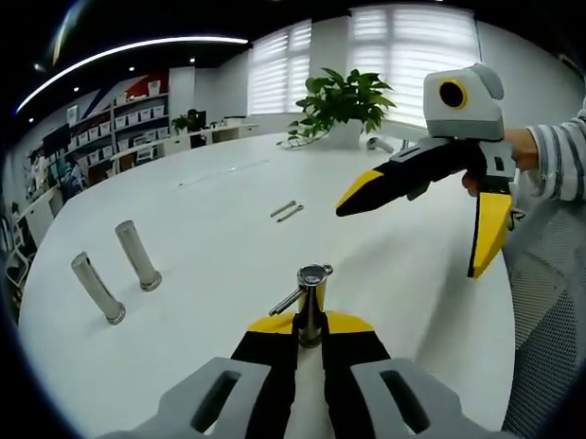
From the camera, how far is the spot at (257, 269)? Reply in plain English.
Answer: In this image, the depth of the spot at (257, 269) is roughly 18.1 cm.
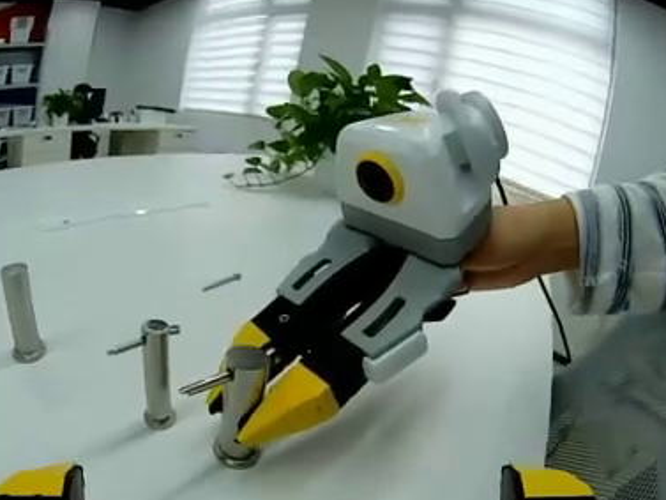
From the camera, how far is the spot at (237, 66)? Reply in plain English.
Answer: In this image, the depth of the spot at (237, 66) is roughly 340.2 cm.
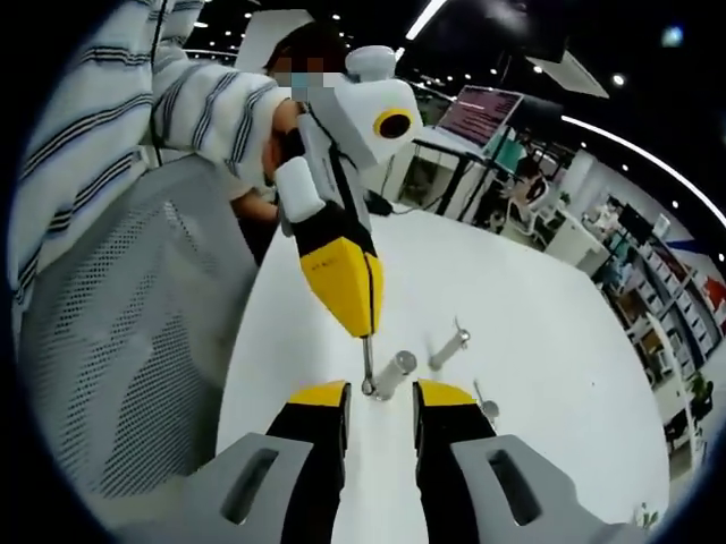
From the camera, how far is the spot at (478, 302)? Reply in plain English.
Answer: In this image, the depth of the spot at (478, 302) is roughly 36.7 cm.
